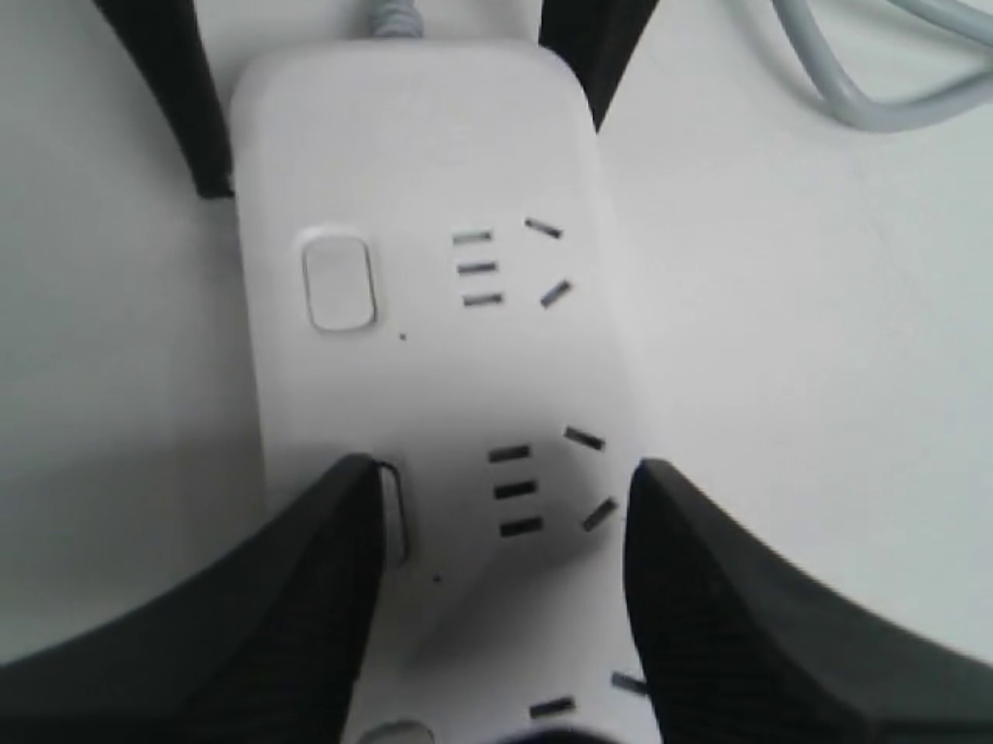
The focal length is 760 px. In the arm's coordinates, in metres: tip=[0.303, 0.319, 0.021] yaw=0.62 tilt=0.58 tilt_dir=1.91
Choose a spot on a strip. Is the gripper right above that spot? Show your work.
Strip: at (421, 155)
Going straight down, the gripper lands at: (495, 549)
Gap right in the picture ≈ -0.015 m
Gap up in the picture ≈ 0.071 m
Picture right, in the arm's axes = (cos(yaw), sin(yaw)) = (cos(0.62), sin(0.62)) = (0.814, 0.581)
Picture up, in the arm's axes = (-sin(yaw), cos(yaw)) = (-0.581, 0.814)
Move = gap right × picture right + gap up × picture up = -0.015 × (0.814, 0.581) + 0.071 × (-0.581, 0.814) = (-0.053, 0.049) m
New position = tip + move = (0.303, 0.319) + (-0.053, 0.049) = (0.250, 0.368) m
Distance to move = √((-0.053)² + 0.049²) = 0.072 m
Lined up (within 0.02 m)? 0.072 ≥ 0.02, so no
